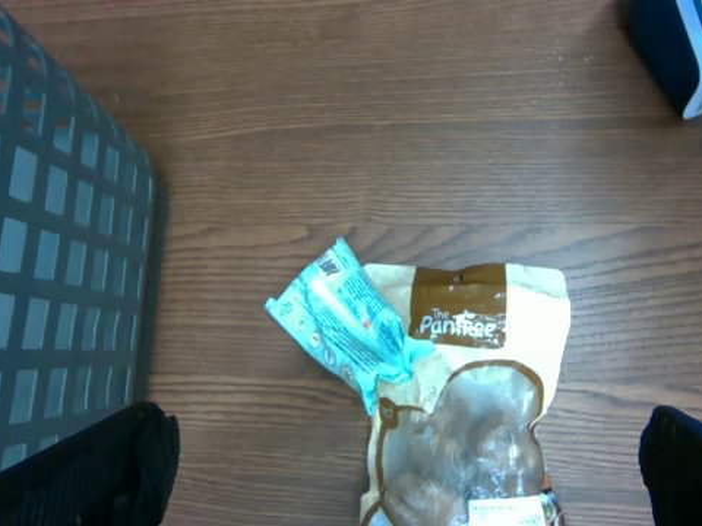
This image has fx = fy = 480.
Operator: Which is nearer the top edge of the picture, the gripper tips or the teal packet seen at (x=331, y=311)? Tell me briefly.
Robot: The teal packet seen at (x=331, y=311) is nearer the top of the picture than the gripper tips.
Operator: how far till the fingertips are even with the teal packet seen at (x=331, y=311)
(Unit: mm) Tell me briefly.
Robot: Roughly 215 mm ahead of the tips.
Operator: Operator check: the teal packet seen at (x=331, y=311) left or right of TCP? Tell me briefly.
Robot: Left, judging by the image.
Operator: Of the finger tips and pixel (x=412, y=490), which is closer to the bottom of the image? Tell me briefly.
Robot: Pixel (x=412, y=490) is closer to the bottom edge than the finger tips.
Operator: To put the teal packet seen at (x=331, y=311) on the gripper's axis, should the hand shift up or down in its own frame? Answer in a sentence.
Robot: Move down.
